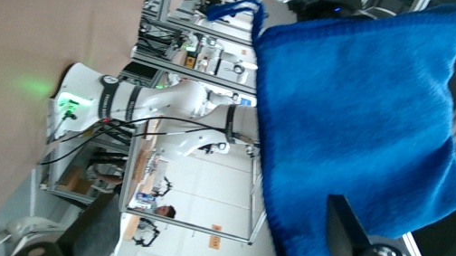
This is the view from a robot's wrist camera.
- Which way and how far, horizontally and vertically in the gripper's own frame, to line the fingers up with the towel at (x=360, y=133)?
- In the end effector's frame, pointing the fingers straight at the towel at (x=360, y=133) calls for a shift of 7.7 cm to the right and 3.0 cm up.
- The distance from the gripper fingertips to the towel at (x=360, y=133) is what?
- The towel at (x=360, y=133) is located 9.1 cm from the end effector's fingertips.
